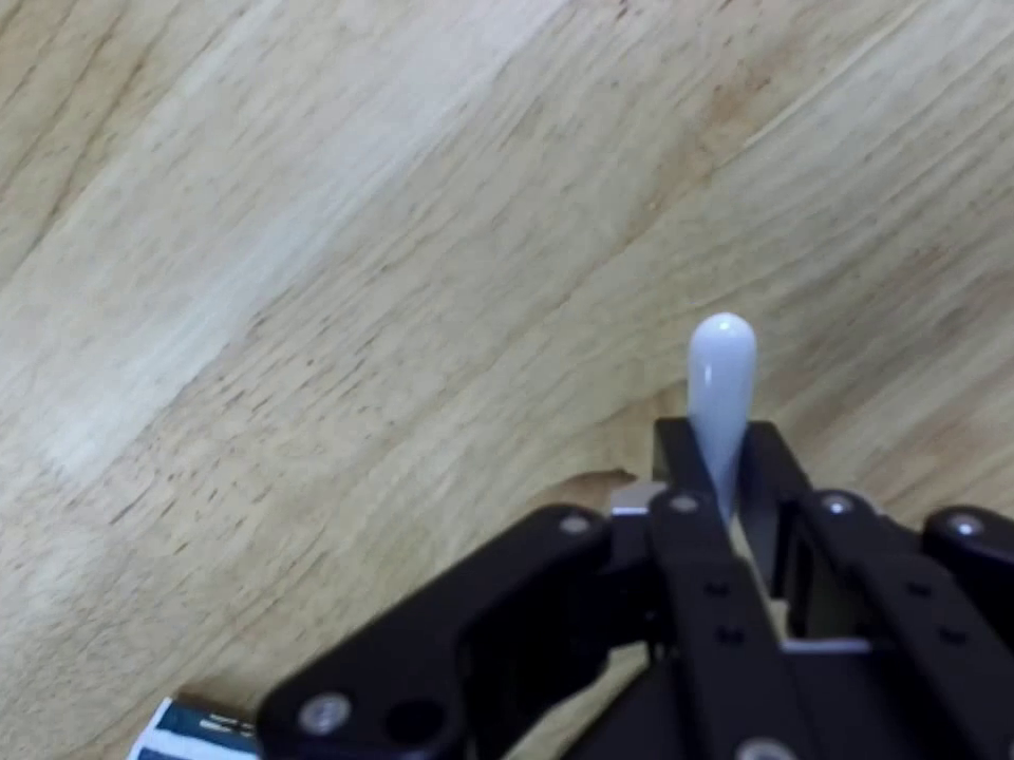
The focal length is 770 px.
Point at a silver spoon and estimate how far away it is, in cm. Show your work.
Location: (723, 365)
Opposite edges: (687, 417), (747, 418)
Span in the image = √((747 − 687)² + (418 − 417)²) = 60 px
Actual span ≈ 1.3 cm
Distance = focal length × actual span ÷ span in the image = 770 × 1.3 ÷ 60 = 16.7 cm
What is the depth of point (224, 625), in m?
0.237
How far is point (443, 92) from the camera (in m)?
0.185
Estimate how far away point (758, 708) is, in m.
0.075
